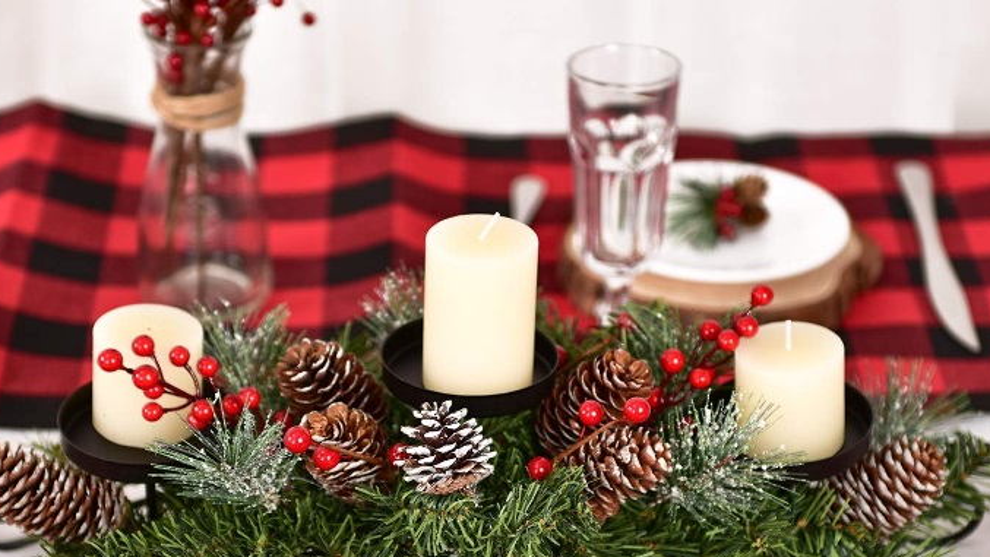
Q: Please work out how wide the silver knife at pixel (936,256) is. Give it in meters.
A: 0.02 m
Q: Now determine: the pine greenery garland at pixel (525,524) or the silver knife at pixel (936,256), which is farther from the camera?
A: The silver knife
Q: Depth estimate for the wooden tree slice at pixel (714,300), please. Give it in meters.
A: 1.72 m
